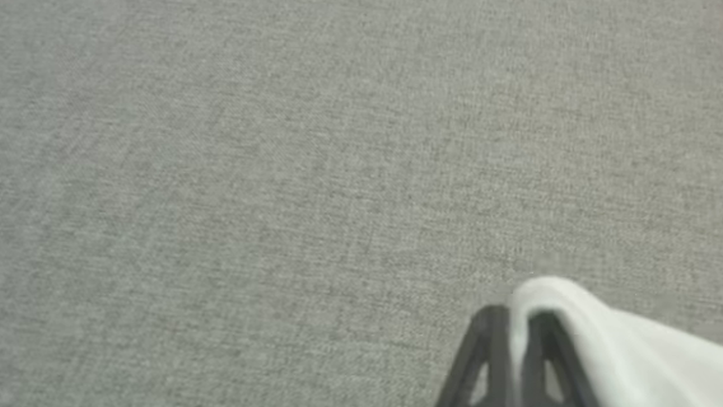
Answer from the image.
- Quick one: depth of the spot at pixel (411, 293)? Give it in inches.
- 5.9 inches
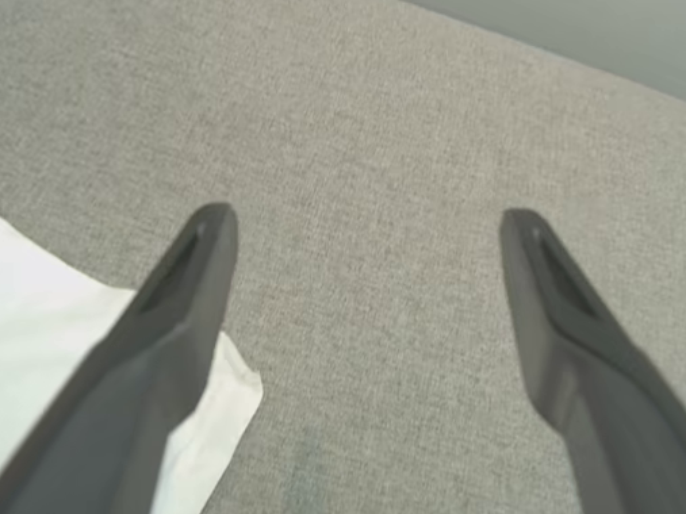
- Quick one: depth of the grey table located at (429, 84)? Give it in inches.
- 12.8 inches
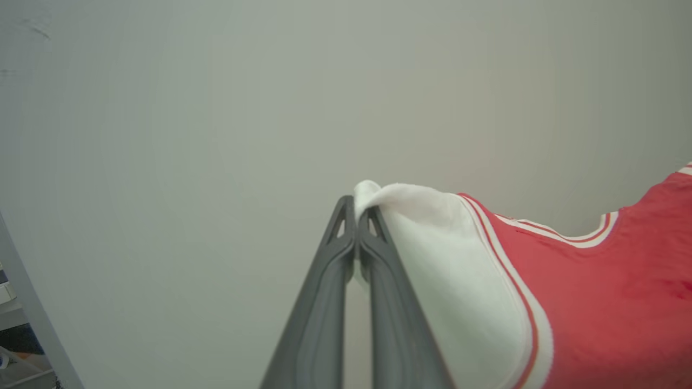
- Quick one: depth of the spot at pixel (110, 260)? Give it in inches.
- 13.0 inches
